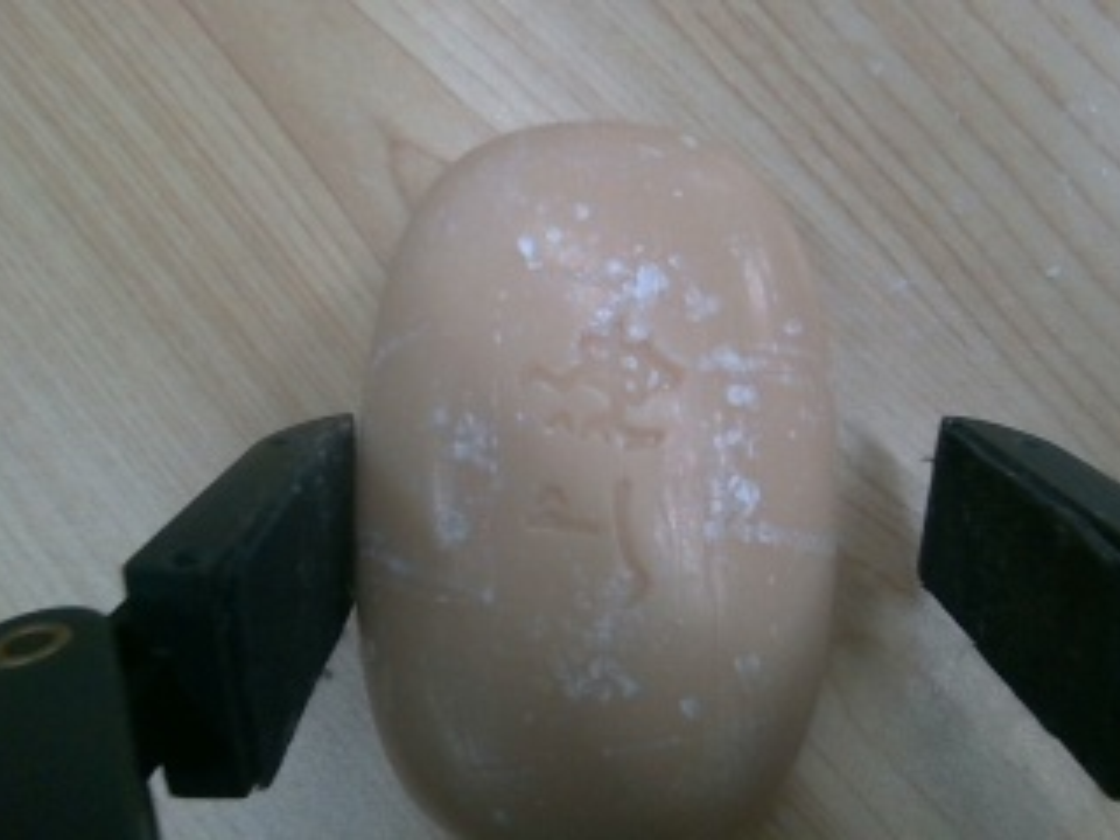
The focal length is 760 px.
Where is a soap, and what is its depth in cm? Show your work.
Location: (596, 439)
Endpoints: (358, 481), (834, 481)
Size in pixels = 834 - 358 = 476 px
True size ≈ 5.3 cm
Distance from the camera = focal length · true size / size in pixels = 760 · 5.3 / 476 = 8.5 cm
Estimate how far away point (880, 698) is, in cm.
10.5
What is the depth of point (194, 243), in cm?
11.5
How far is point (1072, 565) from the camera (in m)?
0.068
